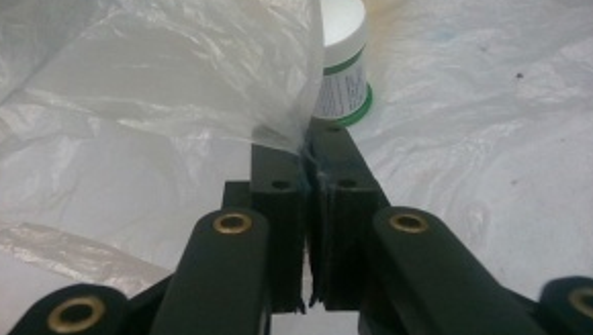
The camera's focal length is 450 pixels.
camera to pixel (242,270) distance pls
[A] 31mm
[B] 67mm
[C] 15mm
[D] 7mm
[B] 67mm
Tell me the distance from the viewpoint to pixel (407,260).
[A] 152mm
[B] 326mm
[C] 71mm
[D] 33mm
[C] 71mm
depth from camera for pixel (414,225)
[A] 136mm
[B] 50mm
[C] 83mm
[C] 83mm
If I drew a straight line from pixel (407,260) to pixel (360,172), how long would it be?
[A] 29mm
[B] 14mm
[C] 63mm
[A] 29mm
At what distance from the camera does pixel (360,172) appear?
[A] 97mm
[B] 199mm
[A] 97mm
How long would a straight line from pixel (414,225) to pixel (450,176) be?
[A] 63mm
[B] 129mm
[B] 129mm
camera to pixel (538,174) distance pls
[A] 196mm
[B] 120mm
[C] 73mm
[A] 196mm
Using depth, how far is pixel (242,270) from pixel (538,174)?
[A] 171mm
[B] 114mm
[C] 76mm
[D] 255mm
[A] 171mm
